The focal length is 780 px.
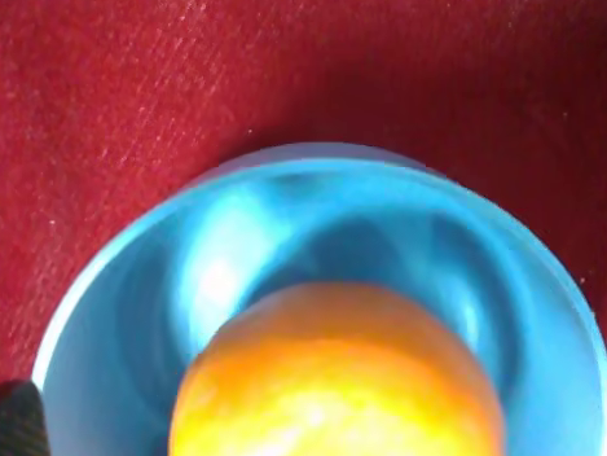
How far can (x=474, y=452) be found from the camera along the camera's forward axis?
0.510 feet

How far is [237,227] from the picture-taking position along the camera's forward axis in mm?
197

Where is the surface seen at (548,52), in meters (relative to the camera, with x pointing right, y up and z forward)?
(0.060, 0.043, 0.190)

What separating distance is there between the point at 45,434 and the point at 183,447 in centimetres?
6.3

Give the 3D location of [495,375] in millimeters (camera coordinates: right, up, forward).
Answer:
(50, -39, 204)

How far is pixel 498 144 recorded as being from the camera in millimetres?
196

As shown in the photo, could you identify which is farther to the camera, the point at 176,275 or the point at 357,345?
the point at 176,275

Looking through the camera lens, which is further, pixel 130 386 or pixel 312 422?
pixel 130 386

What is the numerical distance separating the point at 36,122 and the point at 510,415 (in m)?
0.137

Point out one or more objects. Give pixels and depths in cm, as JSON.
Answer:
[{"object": "bowl", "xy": [550, 306], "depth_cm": 17.3}, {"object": "fruit", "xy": [337, 419], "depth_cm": 15.1}]

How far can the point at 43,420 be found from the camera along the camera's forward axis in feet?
0.354

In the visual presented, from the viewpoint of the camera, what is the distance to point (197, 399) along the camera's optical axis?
16.4 centimetres

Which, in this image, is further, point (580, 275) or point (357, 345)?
point (580, 275)

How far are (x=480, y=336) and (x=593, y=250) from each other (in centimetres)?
3.7

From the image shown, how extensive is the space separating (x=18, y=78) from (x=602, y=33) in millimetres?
140

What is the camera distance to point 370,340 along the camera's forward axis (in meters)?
0.158

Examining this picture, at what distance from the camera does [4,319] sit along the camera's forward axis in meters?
0.208

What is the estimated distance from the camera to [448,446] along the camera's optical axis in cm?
15.3
